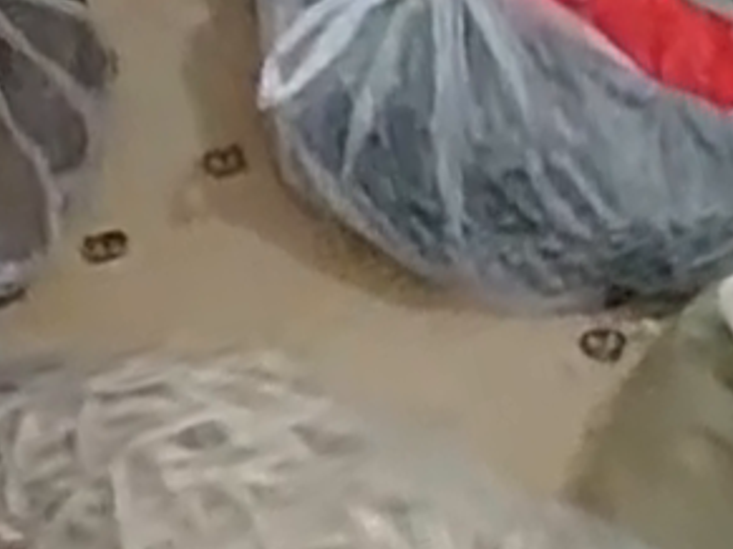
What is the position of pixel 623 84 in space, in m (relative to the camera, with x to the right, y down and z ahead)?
(0.124, -0.092, 0.935)

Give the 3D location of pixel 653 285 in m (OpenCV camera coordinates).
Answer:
(0.136, 0.005, 0.913)

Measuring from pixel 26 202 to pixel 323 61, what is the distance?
0.534 feet

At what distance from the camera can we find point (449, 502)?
2.534ft

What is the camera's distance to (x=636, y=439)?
0.828 metres

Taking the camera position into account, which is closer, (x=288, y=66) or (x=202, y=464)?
(x=202, y=464)

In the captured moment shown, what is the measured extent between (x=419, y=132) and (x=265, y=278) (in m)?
0.107

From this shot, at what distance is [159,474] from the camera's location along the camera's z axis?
30.80 inches

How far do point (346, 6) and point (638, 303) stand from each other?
19.8 centimetres

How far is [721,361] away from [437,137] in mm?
188

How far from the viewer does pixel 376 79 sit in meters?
0.926

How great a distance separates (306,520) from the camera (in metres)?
0.764

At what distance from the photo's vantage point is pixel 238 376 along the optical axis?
810 mm

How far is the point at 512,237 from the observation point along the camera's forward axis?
3.014ft

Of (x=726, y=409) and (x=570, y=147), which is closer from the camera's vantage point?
(x=726, y=409)

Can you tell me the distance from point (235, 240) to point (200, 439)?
19.6cm

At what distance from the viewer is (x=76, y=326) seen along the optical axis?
3.018ft

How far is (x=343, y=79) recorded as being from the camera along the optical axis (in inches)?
36.41

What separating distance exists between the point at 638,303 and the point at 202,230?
0.221 metres

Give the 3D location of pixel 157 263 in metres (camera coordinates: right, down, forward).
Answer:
(-0.101, -0.005, 0.958)
